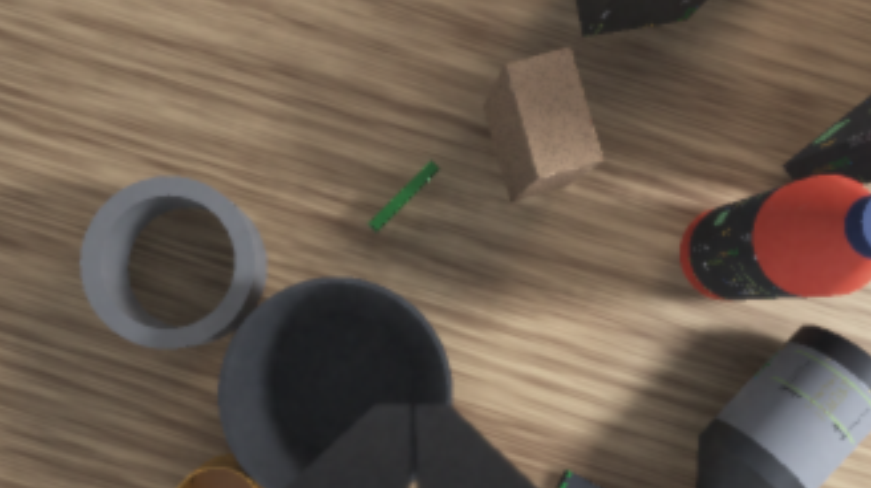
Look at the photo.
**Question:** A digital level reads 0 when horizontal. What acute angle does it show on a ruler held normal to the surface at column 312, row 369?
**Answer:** Approximately 90°.

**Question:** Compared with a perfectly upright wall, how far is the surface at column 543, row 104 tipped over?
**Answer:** Approximately 90°.

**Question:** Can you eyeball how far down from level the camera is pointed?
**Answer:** Approximately 83°.

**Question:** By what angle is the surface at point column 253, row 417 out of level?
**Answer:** Approximately 77°.

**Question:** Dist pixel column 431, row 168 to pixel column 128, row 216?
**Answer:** Approximately 18.2 centimeters.

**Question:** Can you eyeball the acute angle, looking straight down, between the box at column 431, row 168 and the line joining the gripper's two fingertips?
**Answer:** Approximately 45°.

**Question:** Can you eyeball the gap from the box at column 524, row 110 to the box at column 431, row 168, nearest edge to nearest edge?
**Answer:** Approximately 3.9 centimeters.

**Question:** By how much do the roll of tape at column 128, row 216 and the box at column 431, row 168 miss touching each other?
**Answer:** Approximately 6.7 centimeters.

